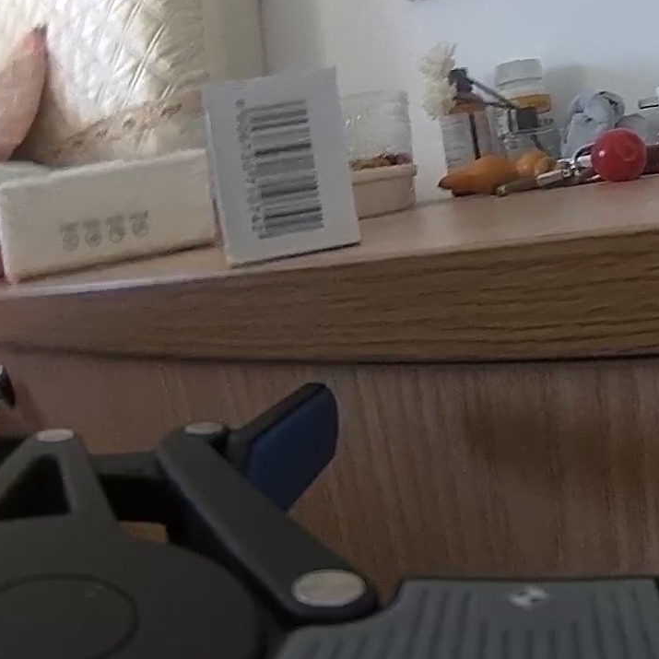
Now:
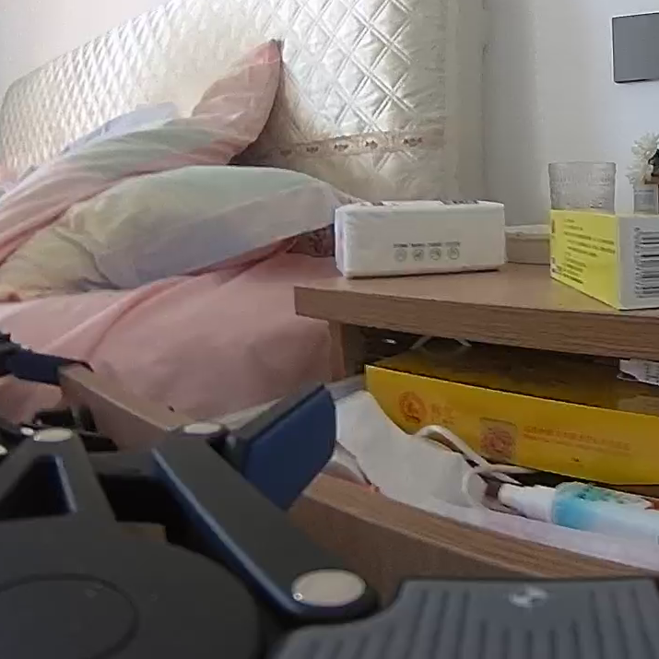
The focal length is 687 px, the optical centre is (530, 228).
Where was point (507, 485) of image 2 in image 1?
hidden
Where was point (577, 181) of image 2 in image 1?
[360, 119]
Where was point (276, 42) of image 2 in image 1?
[40, 28]
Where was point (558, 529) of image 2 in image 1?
out of view
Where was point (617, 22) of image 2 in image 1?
out of view
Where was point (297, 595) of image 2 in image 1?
on the gripper
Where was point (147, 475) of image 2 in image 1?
on the gripper
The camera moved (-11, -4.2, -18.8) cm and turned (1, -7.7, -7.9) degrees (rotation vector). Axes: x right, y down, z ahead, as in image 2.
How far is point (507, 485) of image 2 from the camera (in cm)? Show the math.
In image 1: hidden, so can't triangulate
Depth ≈ 39.9 cm
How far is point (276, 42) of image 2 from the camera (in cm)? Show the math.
In image 1: (40, 28)
Lens distortion: too large to triangulate
Depth ≈ 96.5 cm
